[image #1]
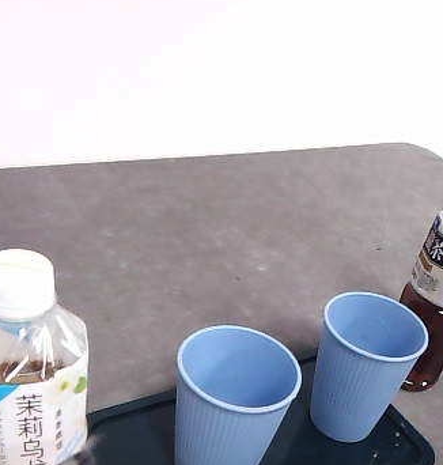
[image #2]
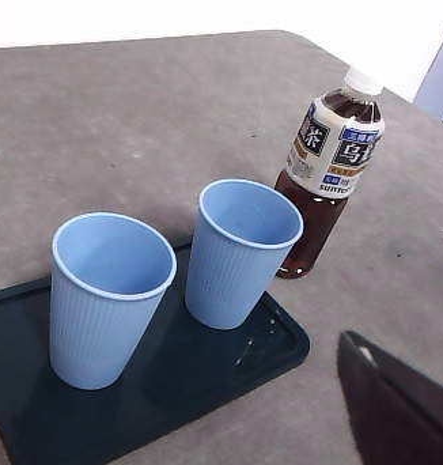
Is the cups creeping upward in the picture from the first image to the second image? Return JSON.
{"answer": "yes"}
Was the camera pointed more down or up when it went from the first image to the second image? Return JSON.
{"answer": "down"}
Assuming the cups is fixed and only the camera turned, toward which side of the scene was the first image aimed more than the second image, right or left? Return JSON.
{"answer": "left"}
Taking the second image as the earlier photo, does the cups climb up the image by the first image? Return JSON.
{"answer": "no"}
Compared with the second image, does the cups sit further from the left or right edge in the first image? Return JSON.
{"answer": "left"}
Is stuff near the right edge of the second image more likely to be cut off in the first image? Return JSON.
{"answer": "yes"}
